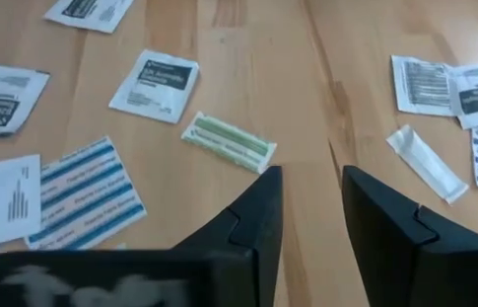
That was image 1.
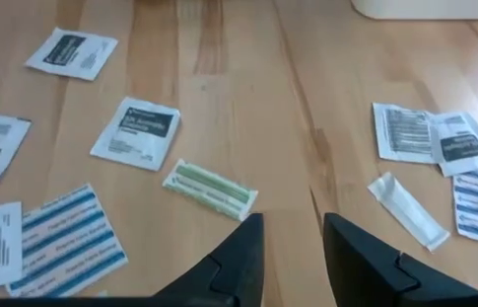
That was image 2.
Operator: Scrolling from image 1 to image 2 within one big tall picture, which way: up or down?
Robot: up
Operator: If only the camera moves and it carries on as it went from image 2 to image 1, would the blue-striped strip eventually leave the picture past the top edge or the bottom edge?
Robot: the top edge
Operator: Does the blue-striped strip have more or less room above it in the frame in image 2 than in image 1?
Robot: more
